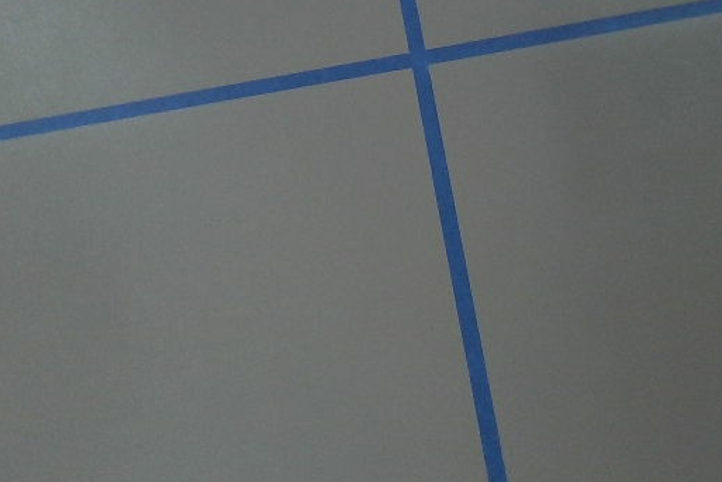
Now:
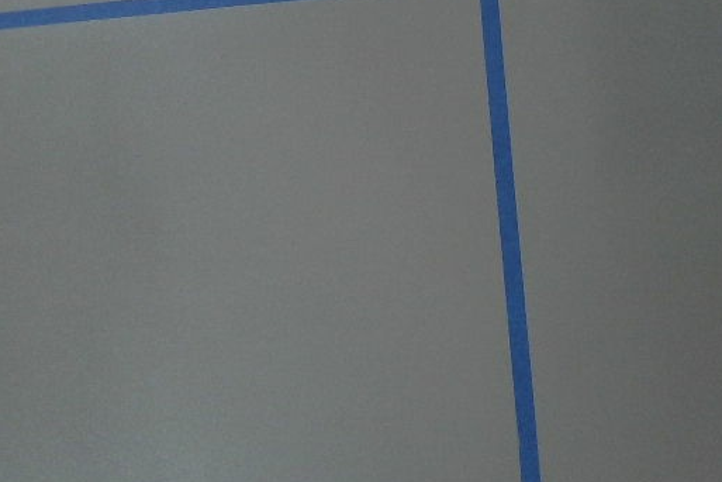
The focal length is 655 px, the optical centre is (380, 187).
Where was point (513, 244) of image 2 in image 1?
[469, 304]
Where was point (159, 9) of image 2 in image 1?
[119, 115]
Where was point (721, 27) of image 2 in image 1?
[632, 88]
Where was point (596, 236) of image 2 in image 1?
[545, 288]
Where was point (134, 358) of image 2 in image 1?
[108, 457]
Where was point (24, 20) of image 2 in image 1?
out of view
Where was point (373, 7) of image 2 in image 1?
[318, 97]
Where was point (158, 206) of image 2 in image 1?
[125, 301]
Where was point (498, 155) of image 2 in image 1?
[447, 221]
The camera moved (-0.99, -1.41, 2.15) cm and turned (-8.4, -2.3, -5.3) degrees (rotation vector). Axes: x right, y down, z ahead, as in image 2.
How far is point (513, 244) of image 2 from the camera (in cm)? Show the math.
In image 1: (469, 304)
Lens distortion: small
Corrected for the turn = (469, 304) rotated by (8.4, 2.3, 5.3) degrees = (488, 216)
Shift in y = 216 − 244 = -28 px
Pixels from centre = 216 − 187 = 29 px
Depth = (focal length × move down − pixels from centre × move ahead) / shift = (655 × (-1.41) − 29 × 2.15) / (-28) = (-923.55 − 62.35) / (-28) = -985.9 / (-28) = 35.2 cm
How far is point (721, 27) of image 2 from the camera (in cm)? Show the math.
In image 1: (632, 88)
Lens distortion: small
Corrected for the turn = (632, 88) rotated by (8.4, 2.3, 5.3) degrees = (684, 11)
Shift in x = 684 − 721 = -37 px
Pixels from centre = 684 − 380 = 304 px
Depth = (focal length × move right − pixels from centre × move ahead) / shift = (655 × (-0.99) − 304 × 2.15) / (-37) = (-648.45 − 653.6) / (-37) = -1302.05 / (-37) = 35.2 cm
